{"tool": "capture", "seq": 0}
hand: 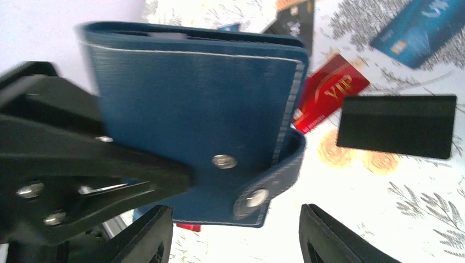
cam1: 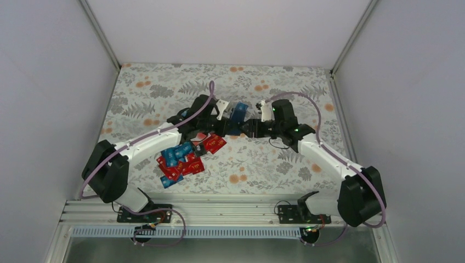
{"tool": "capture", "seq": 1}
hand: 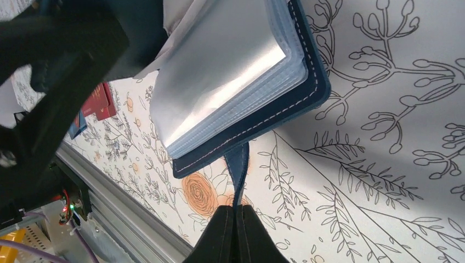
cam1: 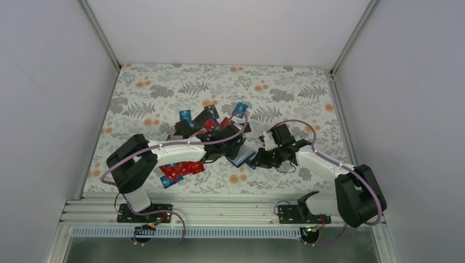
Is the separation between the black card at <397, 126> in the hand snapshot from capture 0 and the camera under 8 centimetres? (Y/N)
N

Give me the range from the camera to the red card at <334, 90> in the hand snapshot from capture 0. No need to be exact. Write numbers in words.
twenty-five centimetres

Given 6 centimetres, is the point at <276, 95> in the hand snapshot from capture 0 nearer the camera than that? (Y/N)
N

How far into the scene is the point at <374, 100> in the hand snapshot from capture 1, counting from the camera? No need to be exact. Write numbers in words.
nine centimetres

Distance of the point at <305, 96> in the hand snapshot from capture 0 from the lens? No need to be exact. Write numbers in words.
twenty-seven centimetres

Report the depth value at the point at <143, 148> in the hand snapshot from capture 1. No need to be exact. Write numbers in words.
twenty-three centimetres

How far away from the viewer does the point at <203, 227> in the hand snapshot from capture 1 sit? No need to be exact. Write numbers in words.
twenty centimetres

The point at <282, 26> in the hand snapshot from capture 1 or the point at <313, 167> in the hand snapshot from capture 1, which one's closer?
the point at <282, 26> in the hand snapshot from capture 1

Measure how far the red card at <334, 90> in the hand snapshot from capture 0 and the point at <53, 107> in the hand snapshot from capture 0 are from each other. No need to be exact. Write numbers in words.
twenty-four centimetres

